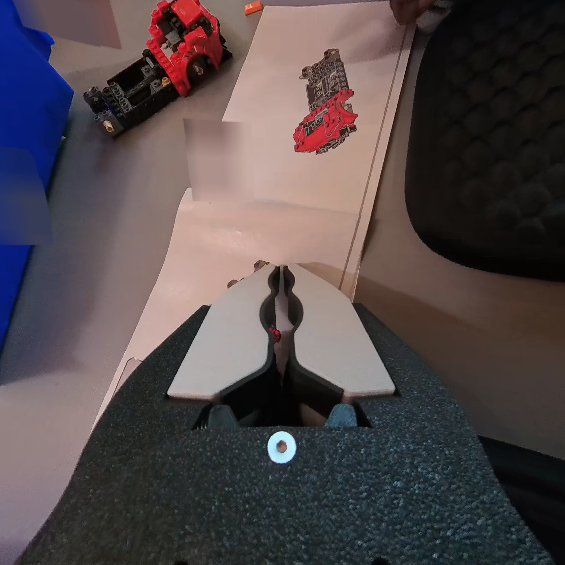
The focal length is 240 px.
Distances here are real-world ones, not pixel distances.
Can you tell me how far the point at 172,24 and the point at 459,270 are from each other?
0.933 feet

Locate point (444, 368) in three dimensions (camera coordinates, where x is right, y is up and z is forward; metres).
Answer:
(0.081, -0.043, 0.119)

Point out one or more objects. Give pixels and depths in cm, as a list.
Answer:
- open instruction booklet (305, 183): 15.9 cm
- dark seat cushion (489, 137): 12.5 cm
- printed car drawing (327, 104): 17.1 cm

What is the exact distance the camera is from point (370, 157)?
0.153 meters

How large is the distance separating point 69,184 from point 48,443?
0.657 feet

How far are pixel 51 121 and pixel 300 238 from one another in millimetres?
244

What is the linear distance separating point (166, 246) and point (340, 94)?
167 mm

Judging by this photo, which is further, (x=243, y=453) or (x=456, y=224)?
(x=456, y=224)

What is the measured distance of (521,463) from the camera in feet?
0.314

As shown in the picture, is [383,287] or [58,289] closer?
[383,287]

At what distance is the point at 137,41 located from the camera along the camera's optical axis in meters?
0.239

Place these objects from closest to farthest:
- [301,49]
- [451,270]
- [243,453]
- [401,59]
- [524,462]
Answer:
[243,453]
[524,462]
[451,270]
[401,59]
[301,49]

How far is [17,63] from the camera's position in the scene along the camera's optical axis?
18.0 centimetres

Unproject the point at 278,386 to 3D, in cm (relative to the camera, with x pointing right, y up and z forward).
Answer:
(-0.2, -5.7, 13.1)

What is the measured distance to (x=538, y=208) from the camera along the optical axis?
11.2cm

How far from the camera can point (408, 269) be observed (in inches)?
5.28

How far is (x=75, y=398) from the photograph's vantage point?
156 mm

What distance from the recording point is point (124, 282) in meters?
0.171
